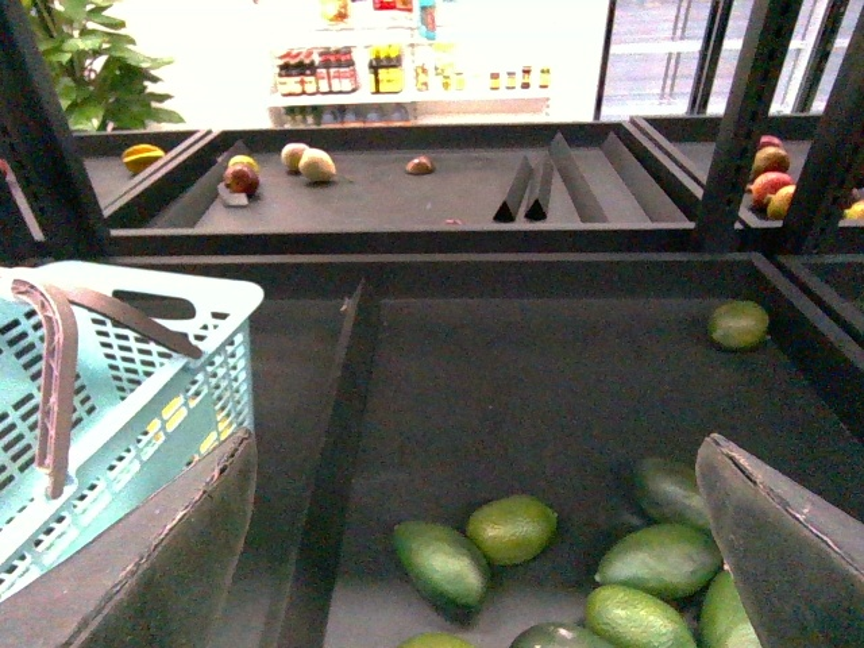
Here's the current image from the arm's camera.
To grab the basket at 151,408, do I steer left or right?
left
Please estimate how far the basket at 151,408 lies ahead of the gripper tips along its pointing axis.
roughly 21.5 centimeters
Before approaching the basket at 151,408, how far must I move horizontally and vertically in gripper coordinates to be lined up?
20.2 centimeters to the left / 16.1 centimeters down
